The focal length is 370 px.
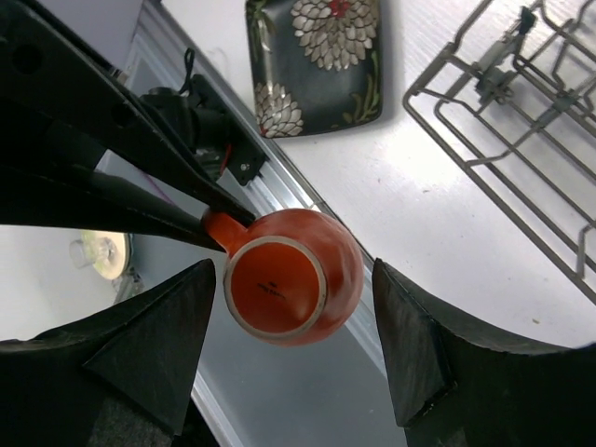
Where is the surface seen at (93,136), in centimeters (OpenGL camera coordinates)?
(-6.9, 2.8, -11.8)

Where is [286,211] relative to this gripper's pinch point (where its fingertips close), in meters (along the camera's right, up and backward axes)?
(-0.003, 0.023, -0.010)

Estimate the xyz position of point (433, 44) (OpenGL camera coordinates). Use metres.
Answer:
(0.135, 0.186, -0.379)

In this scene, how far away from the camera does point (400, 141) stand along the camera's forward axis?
1.377 feet

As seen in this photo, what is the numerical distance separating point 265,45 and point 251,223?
1.332 feet

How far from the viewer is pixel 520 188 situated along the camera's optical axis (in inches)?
13.99

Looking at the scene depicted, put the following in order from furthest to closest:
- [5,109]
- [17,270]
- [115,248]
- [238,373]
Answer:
[17,270], [115,248], [238,373], [5,109]

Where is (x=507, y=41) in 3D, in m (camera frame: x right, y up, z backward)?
(0.152, 0.135, -0.270)

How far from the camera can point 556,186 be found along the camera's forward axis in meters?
0.334

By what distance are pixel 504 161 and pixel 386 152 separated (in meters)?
0.127

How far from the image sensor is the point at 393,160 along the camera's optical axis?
43.0cm

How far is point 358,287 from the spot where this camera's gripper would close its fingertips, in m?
0.031

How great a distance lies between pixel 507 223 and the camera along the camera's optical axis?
1.211 feet

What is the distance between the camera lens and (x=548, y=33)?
32.0 centimetres

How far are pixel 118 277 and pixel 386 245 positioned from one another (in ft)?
2.192

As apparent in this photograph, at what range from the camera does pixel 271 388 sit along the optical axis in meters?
0.641

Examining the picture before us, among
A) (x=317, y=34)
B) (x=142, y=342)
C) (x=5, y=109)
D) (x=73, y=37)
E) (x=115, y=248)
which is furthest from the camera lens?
(x=115, y=248)

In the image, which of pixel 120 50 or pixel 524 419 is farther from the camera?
pixel 120 50

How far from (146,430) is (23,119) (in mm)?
104

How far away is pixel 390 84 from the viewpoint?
41.4cm

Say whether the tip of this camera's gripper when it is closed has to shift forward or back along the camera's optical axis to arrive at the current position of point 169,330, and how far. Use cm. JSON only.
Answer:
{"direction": "back", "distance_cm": 5.0}

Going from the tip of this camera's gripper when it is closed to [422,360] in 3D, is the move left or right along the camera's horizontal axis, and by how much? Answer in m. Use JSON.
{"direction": "right", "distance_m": 0.032}

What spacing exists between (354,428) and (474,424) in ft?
1.812

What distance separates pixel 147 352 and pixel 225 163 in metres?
0.526

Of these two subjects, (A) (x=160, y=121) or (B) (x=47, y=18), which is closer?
(B) (x=47, y=18)

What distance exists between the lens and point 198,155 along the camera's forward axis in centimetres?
56.3

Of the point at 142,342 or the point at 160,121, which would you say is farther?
the point at 160,121
